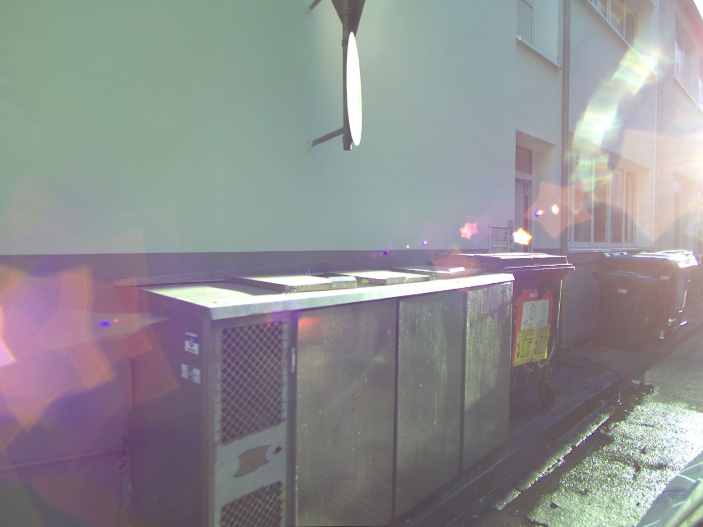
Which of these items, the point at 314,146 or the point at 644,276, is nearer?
the point at 314,146

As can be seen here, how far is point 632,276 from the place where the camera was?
6.09m

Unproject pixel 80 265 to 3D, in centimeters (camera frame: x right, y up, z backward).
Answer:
(-128, -1, -203)

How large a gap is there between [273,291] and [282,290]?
63 mm

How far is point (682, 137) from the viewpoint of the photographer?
1085 centimetres

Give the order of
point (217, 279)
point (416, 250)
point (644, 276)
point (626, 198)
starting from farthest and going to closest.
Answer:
point (626, 198) → point (644, 276) → point (416, 250) → point (217, 279)

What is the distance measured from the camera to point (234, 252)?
2.62m

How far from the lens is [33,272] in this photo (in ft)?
6.29

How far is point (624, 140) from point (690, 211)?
684 cm

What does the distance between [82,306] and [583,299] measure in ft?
21.4

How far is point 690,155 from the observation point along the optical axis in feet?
38.0

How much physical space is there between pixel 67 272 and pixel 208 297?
2.21ft

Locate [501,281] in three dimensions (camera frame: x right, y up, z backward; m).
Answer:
(1.01, -0.12, -2.98)

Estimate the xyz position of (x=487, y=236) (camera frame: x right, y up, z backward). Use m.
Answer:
(1.45, 0.28, -4.69)

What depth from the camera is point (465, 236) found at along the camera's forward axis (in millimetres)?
4392

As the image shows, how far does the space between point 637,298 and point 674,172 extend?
610cm

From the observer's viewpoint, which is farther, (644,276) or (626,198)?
(626,198)

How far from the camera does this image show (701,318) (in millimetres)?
8896

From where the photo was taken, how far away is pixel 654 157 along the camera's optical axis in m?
9.27

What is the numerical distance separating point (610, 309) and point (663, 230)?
4.76 metres

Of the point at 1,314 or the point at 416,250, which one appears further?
the point at 416,250

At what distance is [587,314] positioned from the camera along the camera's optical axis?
6746 mm

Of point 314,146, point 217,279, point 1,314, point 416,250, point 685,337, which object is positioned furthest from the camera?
point 685,337
